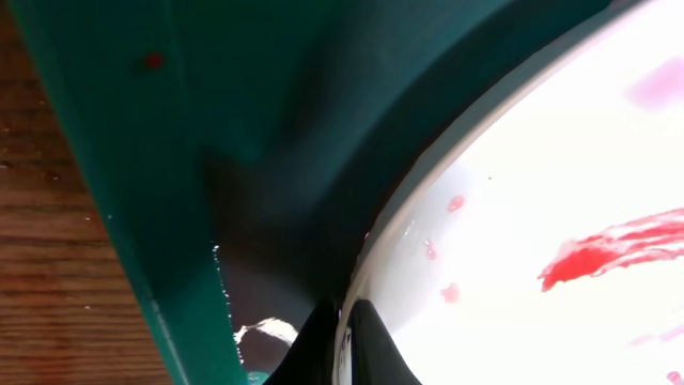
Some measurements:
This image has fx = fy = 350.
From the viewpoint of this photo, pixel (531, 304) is 10.7 centimetres away.
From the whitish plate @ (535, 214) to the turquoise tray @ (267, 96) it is 7.1 centimetres.
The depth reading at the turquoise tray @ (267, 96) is 6.6 centimetres.
